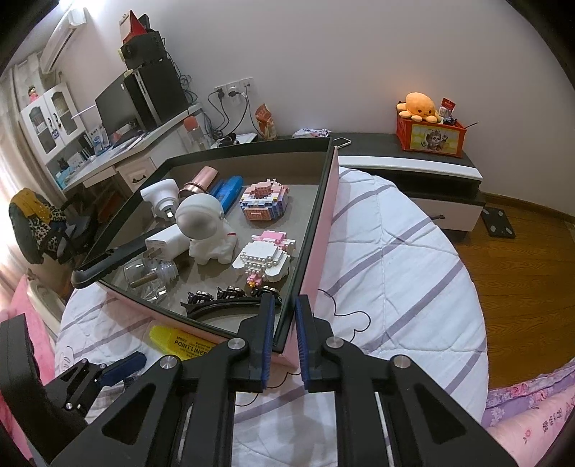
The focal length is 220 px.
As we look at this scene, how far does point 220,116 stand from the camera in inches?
44.65

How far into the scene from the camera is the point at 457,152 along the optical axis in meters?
0.743

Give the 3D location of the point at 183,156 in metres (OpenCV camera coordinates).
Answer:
(-0.162, -0.146, 0.315)

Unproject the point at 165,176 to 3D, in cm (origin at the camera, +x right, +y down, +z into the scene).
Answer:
(-20.1, -12.1, 33.0)

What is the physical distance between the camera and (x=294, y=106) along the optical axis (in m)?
1.023

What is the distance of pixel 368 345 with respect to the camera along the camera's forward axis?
0.140 m

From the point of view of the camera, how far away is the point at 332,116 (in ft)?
3.343

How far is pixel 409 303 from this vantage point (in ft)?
0.494

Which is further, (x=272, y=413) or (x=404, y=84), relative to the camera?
(x=404, y=84)

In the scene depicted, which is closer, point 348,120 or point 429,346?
point 429,346

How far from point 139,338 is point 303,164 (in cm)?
28.2

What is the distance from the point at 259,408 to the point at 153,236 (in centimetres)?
19.3

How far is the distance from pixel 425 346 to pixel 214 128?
1453 mm

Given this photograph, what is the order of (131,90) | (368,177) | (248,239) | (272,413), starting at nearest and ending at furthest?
(272,413) → (248,239) → (368,177) → (131,90)

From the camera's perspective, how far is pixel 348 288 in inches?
6.80

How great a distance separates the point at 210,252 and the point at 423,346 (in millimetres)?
200

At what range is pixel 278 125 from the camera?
3.724 feet

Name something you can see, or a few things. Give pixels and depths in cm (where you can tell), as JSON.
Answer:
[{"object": "black hairband", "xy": [223, 305], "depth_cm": 17.9}, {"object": "glass bottle", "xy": [151, 277]}, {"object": "white striped cover", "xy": [395, 273], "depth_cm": 17.0}, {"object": "low cabinet", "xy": [413, 165], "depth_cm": 76.6}, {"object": "charger", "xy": [167, 244], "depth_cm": 20.1}]
